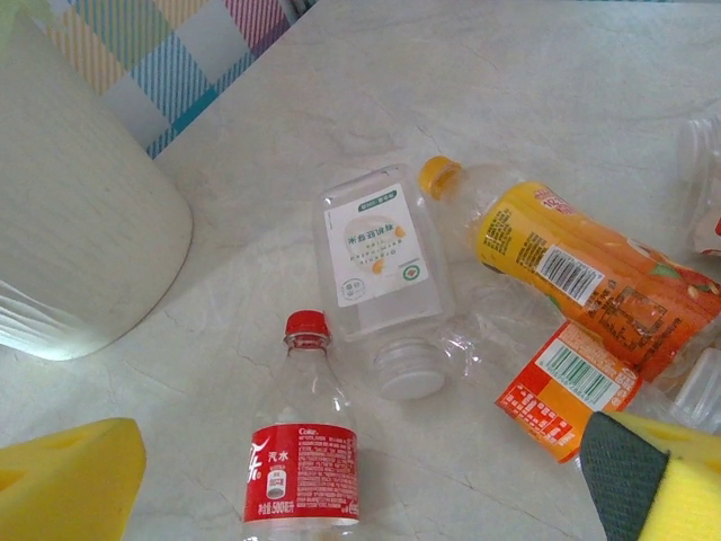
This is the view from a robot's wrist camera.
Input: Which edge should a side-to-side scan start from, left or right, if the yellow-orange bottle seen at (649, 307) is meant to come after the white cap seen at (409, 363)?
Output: Left
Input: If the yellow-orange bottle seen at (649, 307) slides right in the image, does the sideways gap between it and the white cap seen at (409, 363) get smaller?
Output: No
